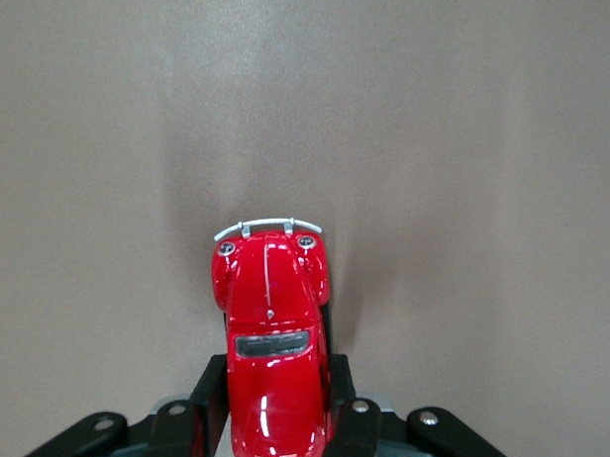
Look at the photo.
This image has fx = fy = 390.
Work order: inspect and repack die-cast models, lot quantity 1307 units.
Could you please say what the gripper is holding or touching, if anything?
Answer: The gripper is holding a red toy car between its black fingers.
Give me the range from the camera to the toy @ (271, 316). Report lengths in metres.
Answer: Approximately 0.135 meters
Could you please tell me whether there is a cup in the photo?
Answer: No, there is no cup in the photo.
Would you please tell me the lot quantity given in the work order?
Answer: 1307 units
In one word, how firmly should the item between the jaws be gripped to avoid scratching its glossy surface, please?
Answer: Gently
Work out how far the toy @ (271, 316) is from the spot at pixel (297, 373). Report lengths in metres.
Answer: Approximately 0.022 meters
